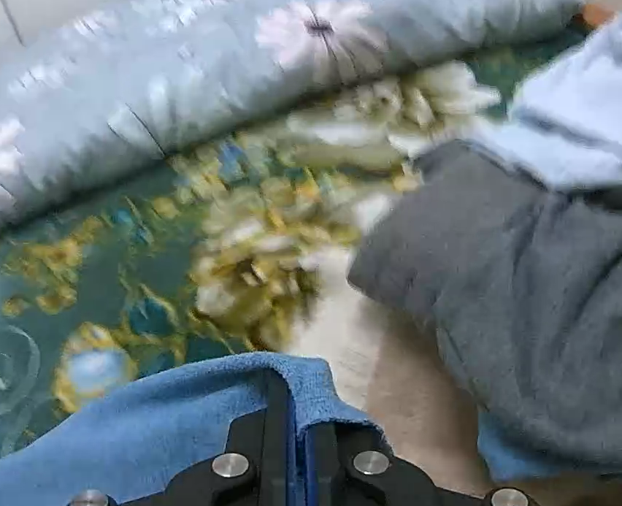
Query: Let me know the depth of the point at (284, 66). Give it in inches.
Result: 17.0 inches
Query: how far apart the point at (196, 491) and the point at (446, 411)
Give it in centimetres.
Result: 11.3 centimetres
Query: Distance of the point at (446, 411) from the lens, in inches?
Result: 6.1 inches
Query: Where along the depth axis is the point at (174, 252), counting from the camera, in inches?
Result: 13.8 inches
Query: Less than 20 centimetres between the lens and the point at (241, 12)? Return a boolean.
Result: False
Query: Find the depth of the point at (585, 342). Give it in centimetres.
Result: 11.6 centimetres
